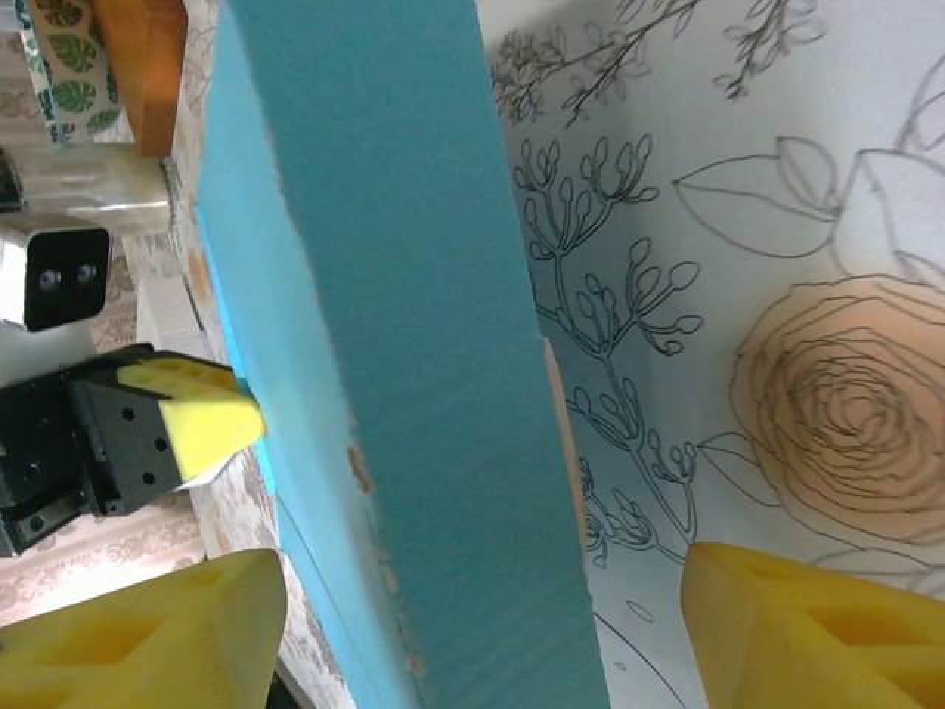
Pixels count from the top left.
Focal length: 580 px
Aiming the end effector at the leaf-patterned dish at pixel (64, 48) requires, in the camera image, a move up.
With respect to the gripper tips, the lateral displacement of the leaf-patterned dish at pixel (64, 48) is 26.0cm left.
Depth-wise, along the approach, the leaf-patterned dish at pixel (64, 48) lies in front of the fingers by 34.3cm.
